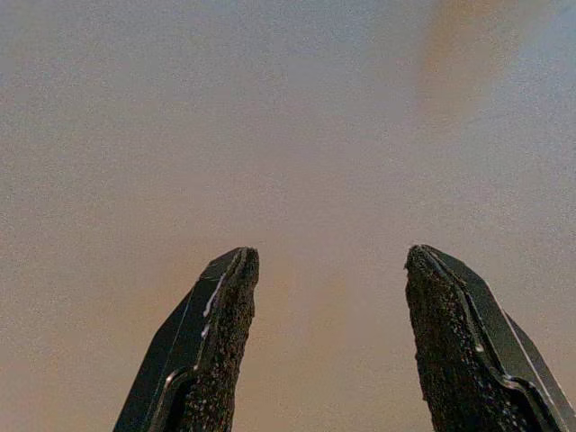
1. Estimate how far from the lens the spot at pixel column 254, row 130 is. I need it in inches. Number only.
6
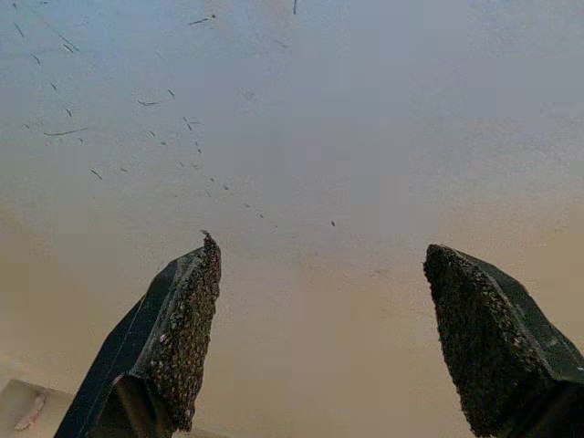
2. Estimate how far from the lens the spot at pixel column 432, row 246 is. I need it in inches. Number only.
4
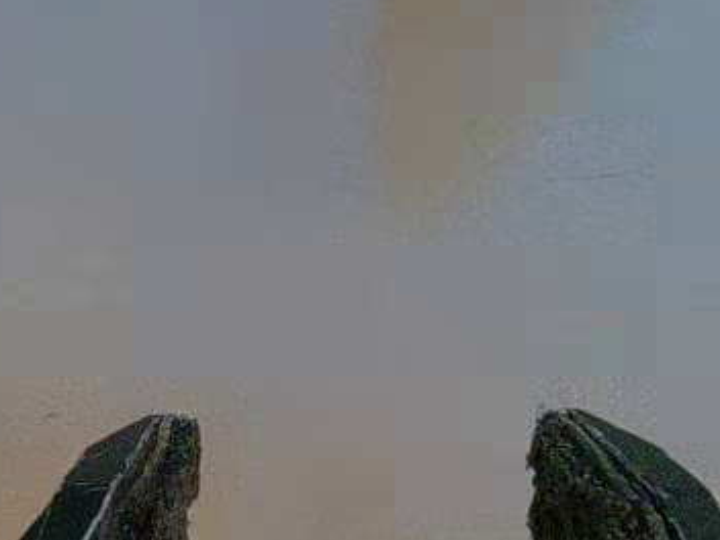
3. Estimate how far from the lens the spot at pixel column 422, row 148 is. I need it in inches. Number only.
6
